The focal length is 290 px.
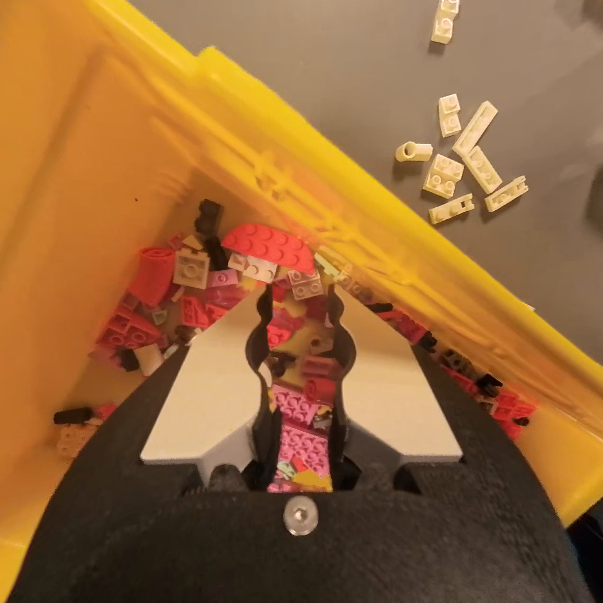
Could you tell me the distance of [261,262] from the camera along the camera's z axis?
15.3 centimetres

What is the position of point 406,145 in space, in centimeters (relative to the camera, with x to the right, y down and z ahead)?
(5.1, -7.5, 14.6)

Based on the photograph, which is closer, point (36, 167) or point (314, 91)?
point (36, 167)

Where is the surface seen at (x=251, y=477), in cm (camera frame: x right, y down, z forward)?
(-3.1, 10.9, 17.2)

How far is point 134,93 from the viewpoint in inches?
3.22

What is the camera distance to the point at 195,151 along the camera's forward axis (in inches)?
4.25

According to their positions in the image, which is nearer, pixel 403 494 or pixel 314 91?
pixel 403 494

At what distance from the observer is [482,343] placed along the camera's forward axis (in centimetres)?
10.8

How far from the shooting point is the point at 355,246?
92 millimetres

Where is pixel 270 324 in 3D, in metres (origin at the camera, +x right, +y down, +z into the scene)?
(-0.017, 0.014, 0.161)

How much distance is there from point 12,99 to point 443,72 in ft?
0.547

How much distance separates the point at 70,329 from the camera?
124 millimetres

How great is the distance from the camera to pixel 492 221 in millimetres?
165

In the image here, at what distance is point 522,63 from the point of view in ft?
0.484

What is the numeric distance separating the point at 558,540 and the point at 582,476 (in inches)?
6.61

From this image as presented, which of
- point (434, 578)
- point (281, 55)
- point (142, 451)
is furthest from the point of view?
point (281, 55)

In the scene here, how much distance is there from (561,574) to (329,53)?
18.6cm

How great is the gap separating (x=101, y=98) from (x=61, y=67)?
1.2cm

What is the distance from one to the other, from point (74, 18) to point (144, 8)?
102 millimetres

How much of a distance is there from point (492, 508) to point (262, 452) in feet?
0.167

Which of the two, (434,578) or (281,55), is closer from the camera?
(434,578)

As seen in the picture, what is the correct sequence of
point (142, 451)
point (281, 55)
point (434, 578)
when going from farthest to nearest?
point (281, 55), point (142, 451), point (434, 578)

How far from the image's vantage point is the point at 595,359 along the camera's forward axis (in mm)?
195
